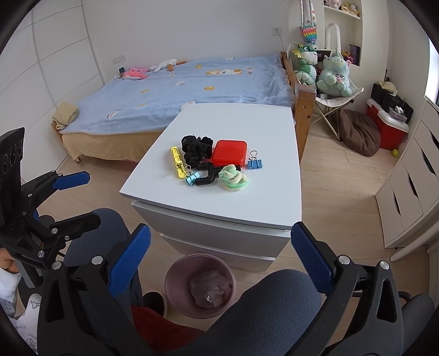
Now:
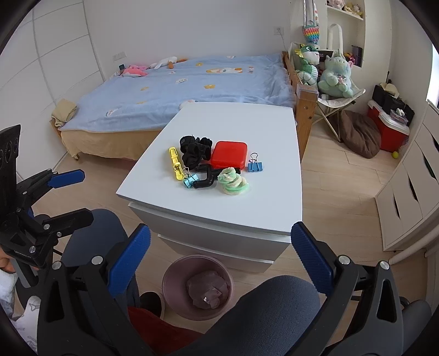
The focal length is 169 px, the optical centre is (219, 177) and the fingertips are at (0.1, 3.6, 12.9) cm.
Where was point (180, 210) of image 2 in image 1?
[183, 207]
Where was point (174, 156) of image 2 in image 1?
[176, 155]
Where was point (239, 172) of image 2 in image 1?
[240, 169]
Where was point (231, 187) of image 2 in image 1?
[232, 184]
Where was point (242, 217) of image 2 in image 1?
[244, 213]
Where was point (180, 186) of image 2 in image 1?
[182, 184]
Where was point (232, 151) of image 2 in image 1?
[232, 149]
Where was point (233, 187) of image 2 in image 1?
[234, 183]
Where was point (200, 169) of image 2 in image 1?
[201, 167]
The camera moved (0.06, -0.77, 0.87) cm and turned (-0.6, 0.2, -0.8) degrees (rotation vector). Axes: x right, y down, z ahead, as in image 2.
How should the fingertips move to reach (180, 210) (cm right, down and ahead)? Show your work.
Match in image 1: (183, 207)
Lens distortion: small
Corrected for the turn = (183, 207) rotated by (0.6, -0.2, 0.8) degrees = (182, 205)
Parallax in y = 205 − 210 = -5 px, too small to triangulate
Estimated depth ≈ 26.0 cm
Right of the camera ≈ -6.2 cm
Down from the camera ≈ 5.3 cm
Offset = (right, down, depth) − fingertips = (-6.2, 5.3, 26.0) − (0.1, 3.6, 12.9) = (-6.3, 1.7, 13.1) cm
Would closing now pinch that exact spot? no
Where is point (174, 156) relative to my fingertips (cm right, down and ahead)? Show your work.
Match in image 1: (176, 155)
Lens distortion: small
Corrected for the turn = (176, 155) rotated by (0.6, -0.2, 0.8) degrees = (176, 153)
Parallax in y = 153 − 156 = -3 px, too small to triangulate
Estimated depth ≈ 31.6 cm
Right of the camera ≈ -8.6 cm
Down from the camera ≈ -4.1 cm
Offset = (right, down, depth) − fingertips = (-8.6, -4.1, 31.6) − (0.1, 3.6, 12.9) = (-8.7, -7.7, 18.7) cm
Would closing now pinch that exact spot? no
